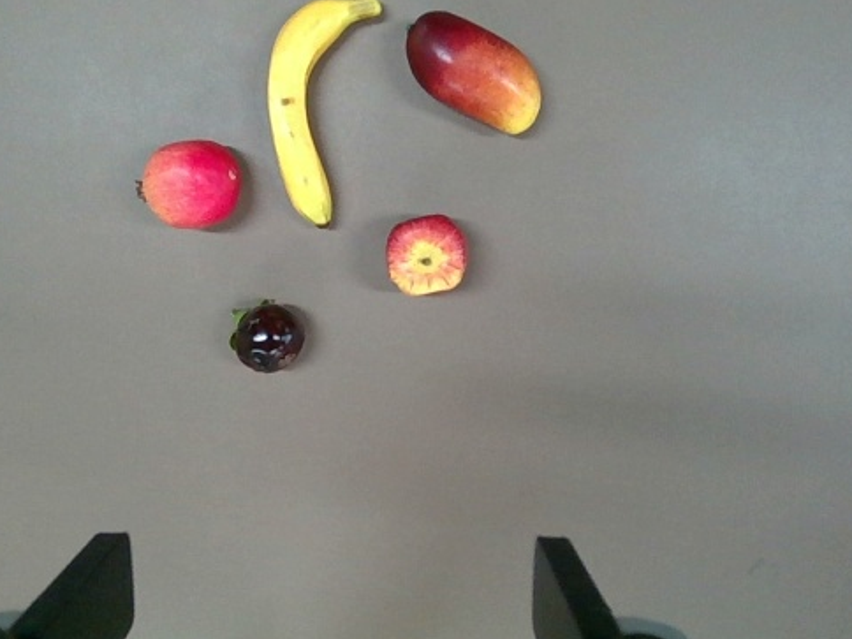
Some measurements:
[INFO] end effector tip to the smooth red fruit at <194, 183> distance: 17.1 inches
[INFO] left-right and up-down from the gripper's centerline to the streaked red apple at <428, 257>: 2.0 inches right; 2.9 inches up
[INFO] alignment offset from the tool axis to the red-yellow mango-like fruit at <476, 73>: 3.4 inches right; 8.4 inches up
